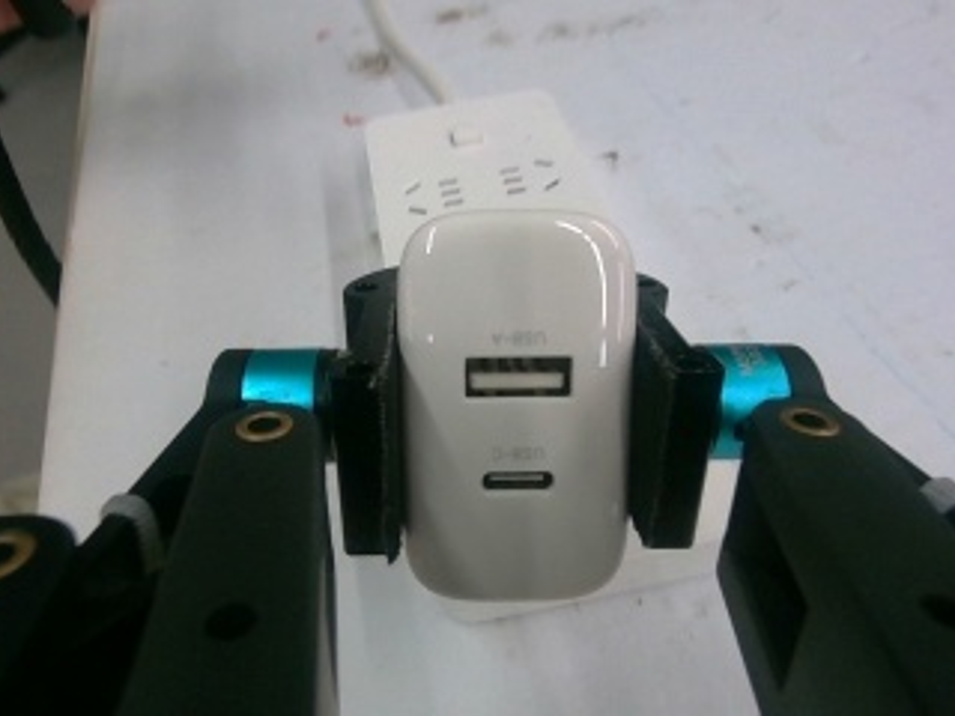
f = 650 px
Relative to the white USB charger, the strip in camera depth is farther.
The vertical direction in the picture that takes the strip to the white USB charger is down.
